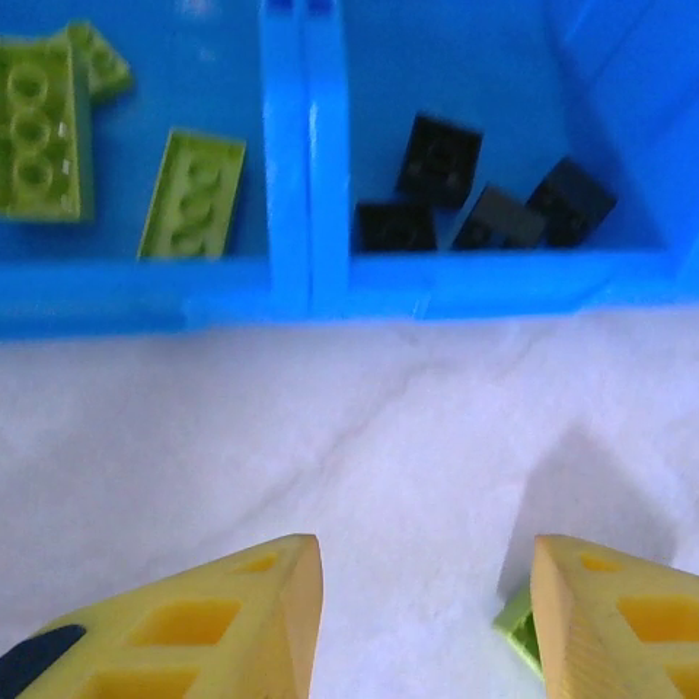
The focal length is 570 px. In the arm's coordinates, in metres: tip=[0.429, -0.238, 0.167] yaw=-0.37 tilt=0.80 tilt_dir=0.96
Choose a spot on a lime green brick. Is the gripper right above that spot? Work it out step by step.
Lime green brick: pixel (191, 210)
Spot straight below the gripper: (339, 550)
Gap right in the image ≈ -0.068 m
Gap up in the image ≈ 0.133 m
Image right, in the arm's axes = (cos(yaw), sin(yaw)) = (cos(-0.37), sin(-0.37)) = (0.932, -0.362)
Image up, in the arm's axes = (-sin(yaw), cos(yaw)) = (0.362, 0.932)
Move = gap right × image right + gap up × image up = -0.068 × (0.932, -0.362) + 0.133 × (0.362, 0.932) = (-0.015, 0.149) m
New position = tip + move = (0.429, -0.238) + (-0.015, 0.149) = (0.414, -0.089) m
Length of the move = √((-0.015)² + 0.149²) = 0.150 m
Lined up (within 0.02 m)? 0.150 ≥ 0.02, so no
